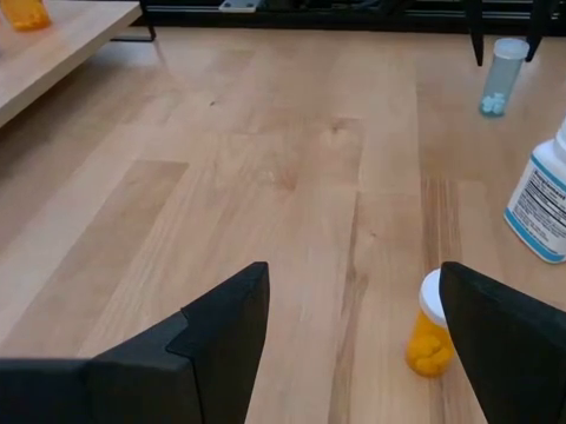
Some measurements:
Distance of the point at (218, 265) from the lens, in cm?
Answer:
25
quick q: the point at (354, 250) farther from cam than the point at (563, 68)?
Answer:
no
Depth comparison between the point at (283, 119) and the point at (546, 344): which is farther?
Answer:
point at (283, 119)
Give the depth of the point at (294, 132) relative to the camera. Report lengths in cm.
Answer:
34
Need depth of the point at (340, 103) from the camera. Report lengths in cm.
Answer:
37
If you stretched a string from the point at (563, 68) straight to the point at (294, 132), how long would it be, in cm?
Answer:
30
